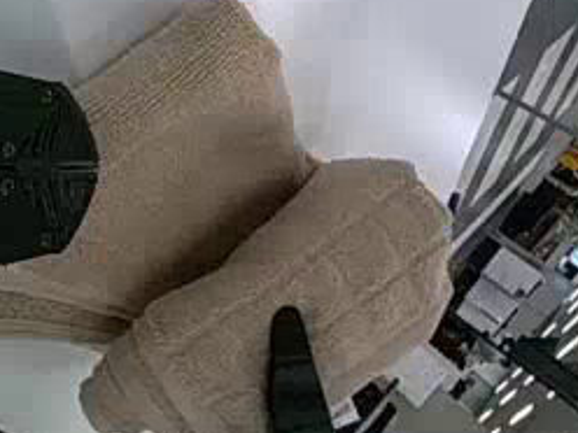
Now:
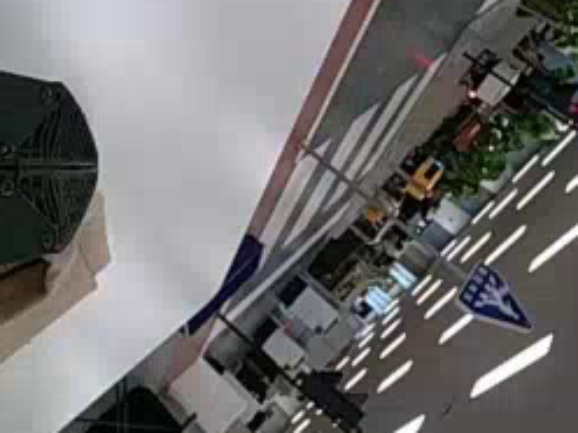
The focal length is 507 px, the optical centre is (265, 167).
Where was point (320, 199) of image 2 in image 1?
[511, 146]
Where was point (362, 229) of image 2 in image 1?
[562, 179]
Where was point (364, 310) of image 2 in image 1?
[570, 272]
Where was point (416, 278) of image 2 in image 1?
out of view
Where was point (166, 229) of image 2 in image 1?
[391, 127]
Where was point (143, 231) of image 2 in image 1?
[366, 125]
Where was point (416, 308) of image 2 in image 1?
out of view
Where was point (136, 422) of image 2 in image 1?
hidden
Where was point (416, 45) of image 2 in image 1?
out of view
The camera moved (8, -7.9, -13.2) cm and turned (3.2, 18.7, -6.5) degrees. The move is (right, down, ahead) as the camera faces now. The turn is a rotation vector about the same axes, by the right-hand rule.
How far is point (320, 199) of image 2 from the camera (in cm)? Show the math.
Same point in image 1: (511, 146)
Lens distortion: small
With the camera's turn undone = (511, 146) rotated by (-3.2, -18.7, 6.5) degrees = (328, 192)
Parallax in x = 328 - 320 = 8 px, too small to triangulate
Depth by eye: about 580.5 cm
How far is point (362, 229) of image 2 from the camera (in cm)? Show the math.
Same point in image 1: (562, 179)
Lens distortion: small
With the camera's turn undone = (562, 179) rotated by (-3.2, -18.7, 6.5) degrees = (366, 225)
Parallax in x = 366 - 362 = 4 px, too small to triangulate
Depth by eye: about 901.5 cm
